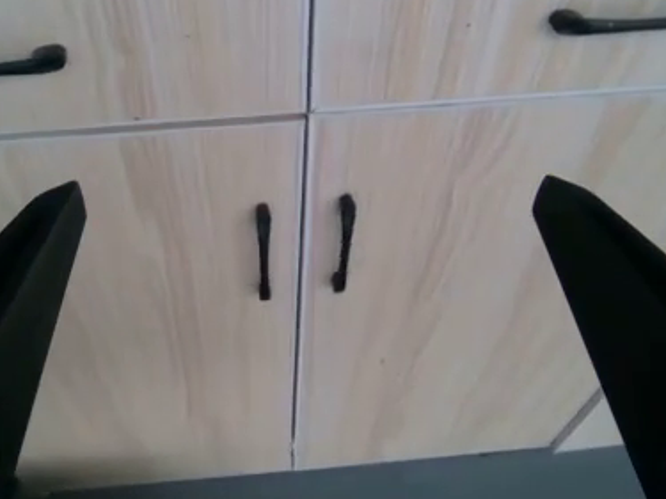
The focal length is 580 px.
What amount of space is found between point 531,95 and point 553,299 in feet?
1.310

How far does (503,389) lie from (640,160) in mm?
534

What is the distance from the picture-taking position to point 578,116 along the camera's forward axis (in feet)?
1.839

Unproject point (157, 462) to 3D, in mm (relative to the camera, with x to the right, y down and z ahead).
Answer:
(-333, 403, 1089)

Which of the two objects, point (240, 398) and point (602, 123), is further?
point (240, 398)

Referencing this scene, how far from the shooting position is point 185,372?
0.809 metres

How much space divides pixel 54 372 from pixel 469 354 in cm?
60.8

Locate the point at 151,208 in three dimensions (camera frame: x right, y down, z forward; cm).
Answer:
(-16.7, -3.7, 52.2)

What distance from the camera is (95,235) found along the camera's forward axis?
0.535 m

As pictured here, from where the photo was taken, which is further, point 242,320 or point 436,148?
point 242,320

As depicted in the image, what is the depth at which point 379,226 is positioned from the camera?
616 mm

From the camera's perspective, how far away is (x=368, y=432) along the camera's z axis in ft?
3.680

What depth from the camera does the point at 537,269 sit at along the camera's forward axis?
2.533 feet

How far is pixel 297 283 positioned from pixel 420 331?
0.799 ft

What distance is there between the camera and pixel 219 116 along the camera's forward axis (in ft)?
1.480

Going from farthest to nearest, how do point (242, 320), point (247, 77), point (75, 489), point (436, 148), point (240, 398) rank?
point (75, 489)
point (240, 398)
point (242, 320)
point (436, 148)
point (247, 77)

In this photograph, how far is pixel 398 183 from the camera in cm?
56.7

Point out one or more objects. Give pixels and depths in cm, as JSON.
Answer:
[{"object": "cabinet doors", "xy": [132, 293], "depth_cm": 63.1}]
